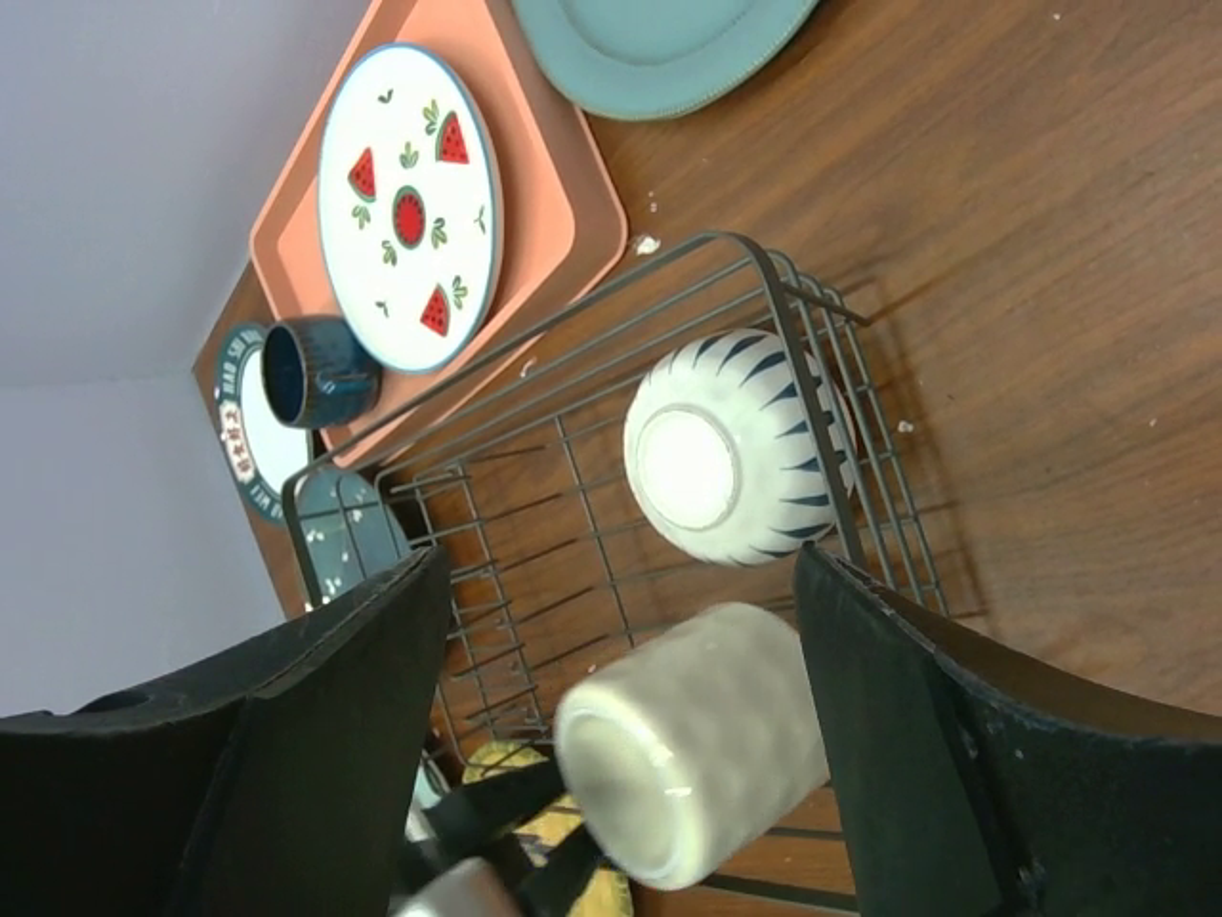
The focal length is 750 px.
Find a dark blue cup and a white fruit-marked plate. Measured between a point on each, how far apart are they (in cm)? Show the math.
Dark blue cup: at (319, 377), depth ~ 52.8 cm
White fruit-marked plate: at (409, 182), depth ~ 49.4 cm
Difference in the image plane ~ 14.4 cm
Depth difference = 52.8 - 49.4 = 3.4 cm
Straight-line distance = sqrt(difference in the image plane**2 + depth difference**2) = sqrt(14.4**2 + 3.4**2) = 14.8 cm
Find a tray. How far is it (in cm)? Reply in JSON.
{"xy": [566, 224], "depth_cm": 39.6}
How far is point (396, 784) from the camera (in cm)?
11.5
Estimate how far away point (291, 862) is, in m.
0.080
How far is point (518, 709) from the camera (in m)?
0.571
